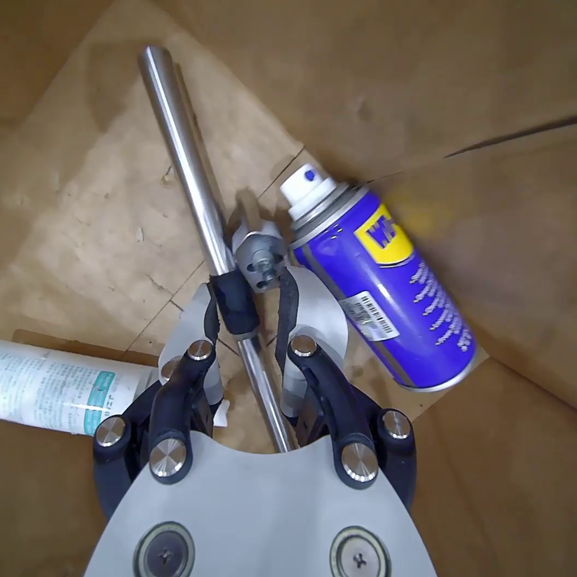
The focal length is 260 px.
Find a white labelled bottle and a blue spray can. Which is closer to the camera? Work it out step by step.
White labelled bottle: pixel (43, 384), depth ~ 13.2 cm
Blue spray can: pixel (381, 284), depth ~ 10.7 cm
Depths: 10.7 < 13.2
Closer: blue spray can
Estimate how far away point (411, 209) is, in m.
0.104
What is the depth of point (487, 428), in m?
0.140
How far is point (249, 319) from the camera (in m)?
0.137
